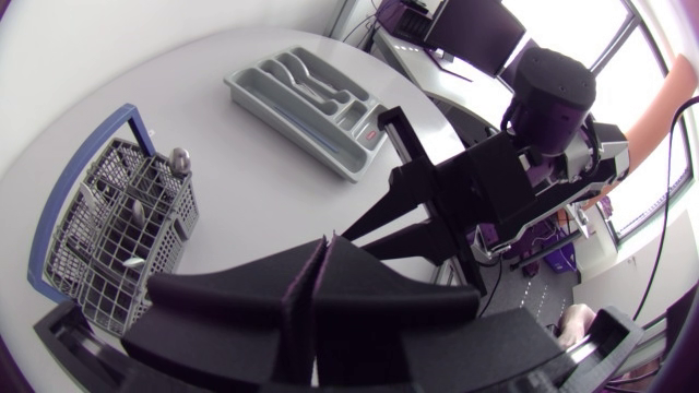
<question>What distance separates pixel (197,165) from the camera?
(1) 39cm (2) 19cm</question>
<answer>(1)</answer>
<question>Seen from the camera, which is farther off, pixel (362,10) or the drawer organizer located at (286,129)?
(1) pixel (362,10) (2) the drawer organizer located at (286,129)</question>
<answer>(1)</answer>
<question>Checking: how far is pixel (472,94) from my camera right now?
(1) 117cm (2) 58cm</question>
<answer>(1)</answer>
